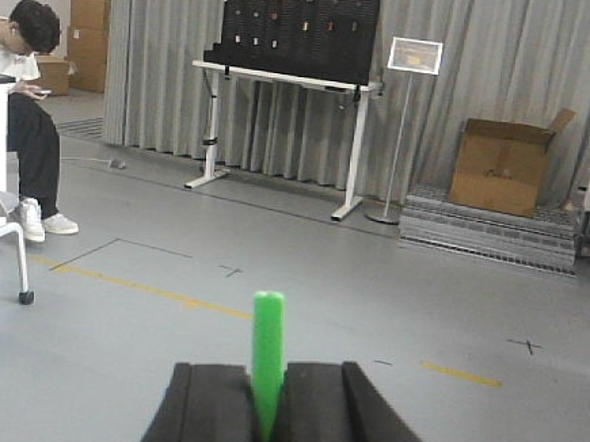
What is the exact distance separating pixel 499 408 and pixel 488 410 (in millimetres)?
46

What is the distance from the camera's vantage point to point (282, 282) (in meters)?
3.059

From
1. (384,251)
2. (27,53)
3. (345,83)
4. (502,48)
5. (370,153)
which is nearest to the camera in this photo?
(27,53)

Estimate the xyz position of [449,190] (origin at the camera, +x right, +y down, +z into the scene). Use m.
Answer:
(0.959, -0.189, 4.228)

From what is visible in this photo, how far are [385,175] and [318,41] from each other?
3.873 ft

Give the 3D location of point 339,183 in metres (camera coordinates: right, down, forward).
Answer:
(0.325, -0.271, 4.902)

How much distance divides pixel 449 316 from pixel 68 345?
5.278 feet

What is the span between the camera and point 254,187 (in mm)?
4745

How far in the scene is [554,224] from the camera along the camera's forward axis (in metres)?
4.005

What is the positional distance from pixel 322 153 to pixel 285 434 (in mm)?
4827

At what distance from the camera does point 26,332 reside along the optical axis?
2.288 metres

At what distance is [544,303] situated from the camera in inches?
129.86

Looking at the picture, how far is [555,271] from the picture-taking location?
3792mm

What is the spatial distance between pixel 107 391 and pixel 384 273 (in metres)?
1.734

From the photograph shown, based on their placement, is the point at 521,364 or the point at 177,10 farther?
the point at 177,10

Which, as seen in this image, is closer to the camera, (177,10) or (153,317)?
(153,317)

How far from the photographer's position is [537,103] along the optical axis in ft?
14.658

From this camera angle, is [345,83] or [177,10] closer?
[345,83]

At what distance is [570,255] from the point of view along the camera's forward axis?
12.440ft

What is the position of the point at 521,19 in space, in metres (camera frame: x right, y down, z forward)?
(1.429, -1.276, 4.369)

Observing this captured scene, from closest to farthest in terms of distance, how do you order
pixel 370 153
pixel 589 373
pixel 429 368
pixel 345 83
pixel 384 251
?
pixel 429 368 → pixel 589 373 → pixel 384 251 → pixel 345 83 → pixel 370 153

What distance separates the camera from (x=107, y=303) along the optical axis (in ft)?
8.525

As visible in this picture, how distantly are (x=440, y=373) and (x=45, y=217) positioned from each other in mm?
2019
